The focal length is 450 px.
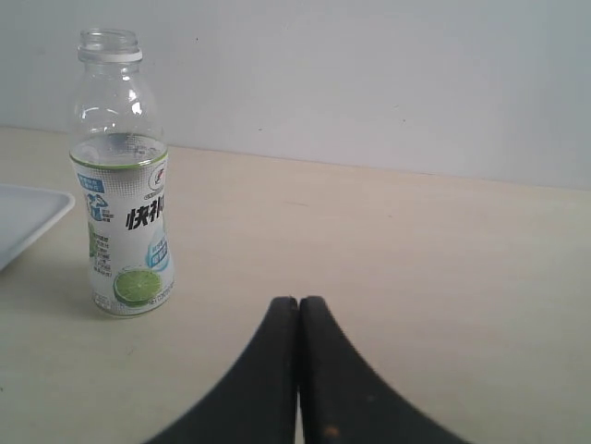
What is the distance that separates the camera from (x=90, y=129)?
0.31 metres

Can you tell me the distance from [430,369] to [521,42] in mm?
450

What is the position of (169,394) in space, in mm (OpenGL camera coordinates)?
(-88, -134, -325)

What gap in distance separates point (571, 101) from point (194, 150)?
54.6 cm

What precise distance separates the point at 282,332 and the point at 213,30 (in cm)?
60.7

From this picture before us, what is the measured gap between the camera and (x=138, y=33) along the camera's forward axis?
2.104 ft

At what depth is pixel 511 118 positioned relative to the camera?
64.8 cm

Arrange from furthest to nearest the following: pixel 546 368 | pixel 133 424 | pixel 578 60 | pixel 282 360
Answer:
1. pixel 578 60
2. pixel 546 368
3. pixel 133 424
4. pixel 282 360

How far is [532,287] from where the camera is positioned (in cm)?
46.7

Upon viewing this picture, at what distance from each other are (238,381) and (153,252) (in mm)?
320

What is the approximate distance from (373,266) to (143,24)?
1.493 ft

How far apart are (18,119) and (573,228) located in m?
0.83

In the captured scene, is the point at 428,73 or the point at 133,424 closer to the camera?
the point at 133,424

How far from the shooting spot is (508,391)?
0.35m

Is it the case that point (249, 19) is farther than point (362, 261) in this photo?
Yes

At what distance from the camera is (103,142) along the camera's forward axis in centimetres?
31.6

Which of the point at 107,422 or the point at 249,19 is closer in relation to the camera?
the point at 107,422

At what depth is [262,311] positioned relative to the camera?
0.41 m

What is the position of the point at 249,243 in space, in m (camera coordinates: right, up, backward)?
(-0.049, -0.043, -0.498)

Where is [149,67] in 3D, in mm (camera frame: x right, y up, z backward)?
(-211, 200, -665)

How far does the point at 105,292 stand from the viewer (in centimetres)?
37.7

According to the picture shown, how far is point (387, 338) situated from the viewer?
1.269 ft

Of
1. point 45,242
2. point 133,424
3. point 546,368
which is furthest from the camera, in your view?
point 45,242
